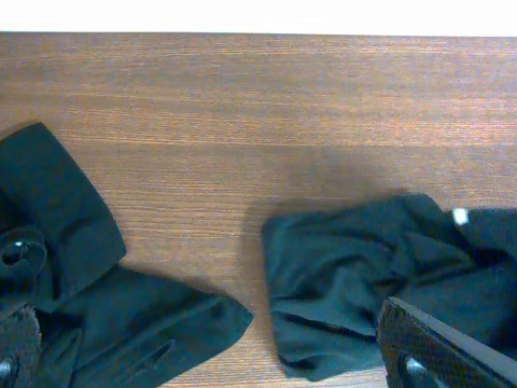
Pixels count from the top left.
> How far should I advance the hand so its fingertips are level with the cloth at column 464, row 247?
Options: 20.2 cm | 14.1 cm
20.2 cm
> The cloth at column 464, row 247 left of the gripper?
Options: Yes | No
No
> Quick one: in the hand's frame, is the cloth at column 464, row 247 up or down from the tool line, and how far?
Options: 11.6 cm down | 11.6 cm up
11.6 cm down
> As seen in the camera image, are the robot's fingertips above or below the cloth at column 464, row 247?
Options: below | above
below
